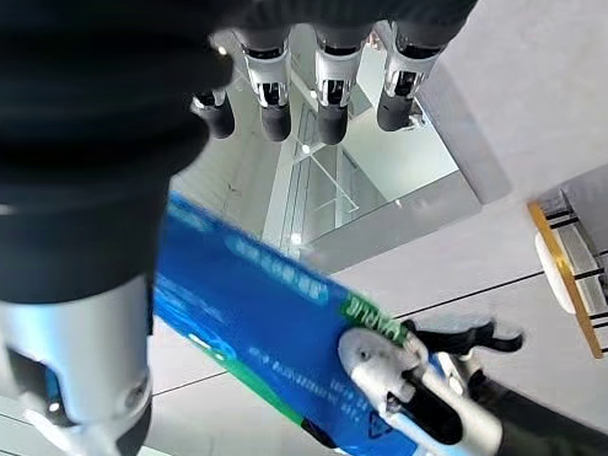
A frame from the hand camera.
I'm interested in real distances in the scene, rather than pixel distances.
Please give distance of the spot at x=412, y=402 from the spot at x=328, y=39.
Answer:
Roughly 0.202 meters
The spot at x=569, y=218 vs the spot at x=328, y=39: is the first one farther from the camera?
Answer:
Yep
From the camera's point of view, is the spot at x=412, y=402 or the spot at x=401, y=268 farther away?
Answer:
The spot at x=401, y=268
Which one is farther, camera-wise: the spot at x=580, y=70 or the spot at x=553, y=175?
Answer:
The spot at x=553, y=175
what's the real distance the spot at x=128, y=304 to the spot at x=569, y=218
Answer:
Roughly 0.710 meters
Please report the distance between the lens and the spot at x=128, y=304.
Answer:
Roughly 0.071 meters
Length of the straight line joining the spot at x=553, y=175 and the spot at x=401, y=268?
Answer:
Roughly 0.326 meters
